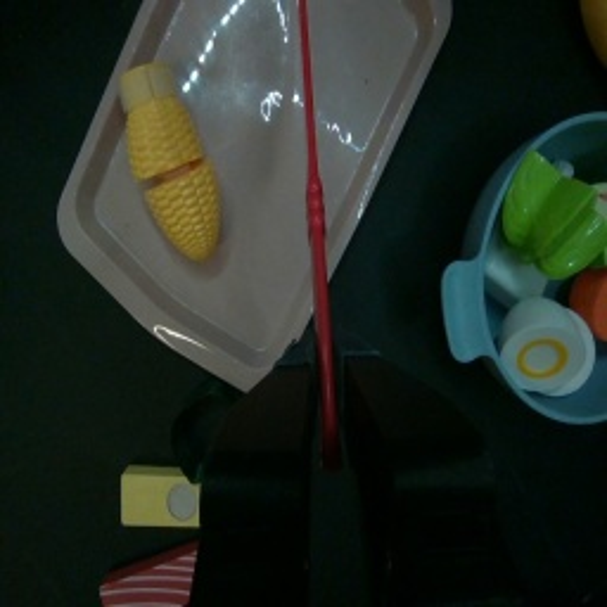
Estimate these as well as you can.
> Tell me the distance from the viewpoint to pixel (81, 546). Answer in inches.
9.9 inches
> Tell me the distance from the viewpoint to pixel (93, 224). Answer in inches.
9.1 inches
> Tell me the distance from the viewpoint to pixel (50, 328). Answer in inches.
9.4 inches
> Tell me the distance from the viewpoint to pixel (572, 32). Answer in inches.
9.2 inches
